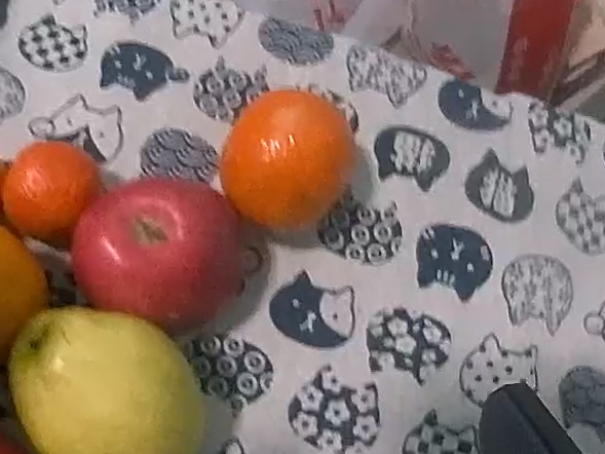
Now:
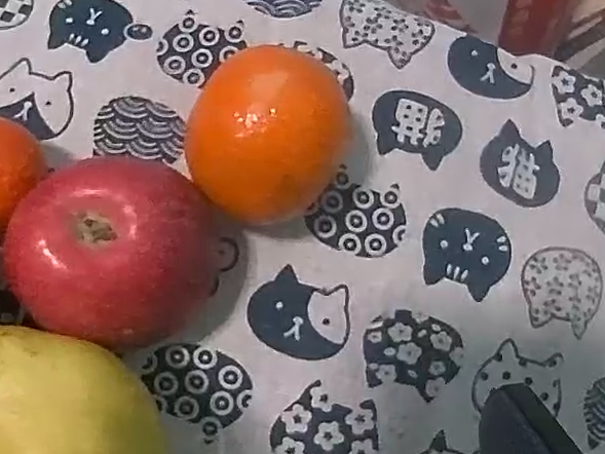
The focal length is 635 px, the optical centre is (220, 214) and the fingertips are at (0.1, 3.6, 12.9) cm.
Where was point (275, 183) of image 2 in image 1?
[293, 200]
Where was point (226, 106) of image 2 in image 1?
[253, 134]
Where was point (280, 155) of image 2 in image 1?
[298, 176]
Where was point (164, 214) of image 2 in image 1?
[205, 221]
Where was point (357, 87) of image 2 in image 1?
[361, 124]
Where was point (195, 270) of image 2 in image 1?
[228, 269]
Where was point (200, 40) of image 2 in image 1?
[230, 83]
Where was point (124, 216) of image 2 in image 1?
[173, 221]
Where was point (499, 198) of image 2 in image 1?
[482, 215]
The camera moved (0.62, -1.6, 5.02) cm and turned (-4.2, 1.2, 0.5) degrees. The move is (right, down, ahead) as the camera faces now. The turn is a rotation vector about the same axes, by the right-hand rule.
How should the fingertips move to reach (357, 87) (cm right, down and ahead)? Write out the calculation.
Match in image 1: (361, 124)
Lens distortion: small
Corrected for the turn = (361, 124) rotated by (4.2, -1.2, -0.5) degrees = (348, 75)
Disparity in y = 75 - 87 = -12 px
Pixels from centre = 75 - 214 = -139 px
Depth = (focal length × move down - pixels from centre × move ahead) / disparity = (635 × (-1.6) - (-139) × 5.02) / (-12) = (-1016 - (-697.78)) / (-12) = -318.22 / (-12) = 26.5 cm
Right of the camera ≈ 5.9 cm
Down from the camera ≈ -5.4 cm
Offset = (right, down, depth) - fingertips = (5.9, -5.4, 26.5) - (0.1, 3.6, 12.9) = (5.8, -9.0, 13.6) cm
Would closing now pinch that exact spot? no
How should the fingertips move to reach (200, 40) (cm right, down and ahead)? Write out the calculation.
Match in image 1: (230, 83)
Lens distortion: small
Corrected for the turn = (230, 83) rotated by (4.2, -1.2, -0.5) degrees = (215, 34)
Disparity in x = 215 - 200 = 15 px
Pixels from centre = 215 - 220 = -5 px
Depth = (focal length × move right - pixels from centre × move ahead) / disparity = (635 × 0.62 - (-5) × 5.02) / 15 = (393.7 - (-25.1)) / 15 = 418.8 / 15 = 27.9 cm
Right of the camera ≈ -0.9 cm
Down from the camera ≈ -7.9 cm
Offset = (right, down, depth) - fingertips = (-0.9, -7.9, 27.9) - (0.1, 3.6, 12.9) = (-1.0, -11.5, 15.0) cm
Would closing now pinch that exact spot? no
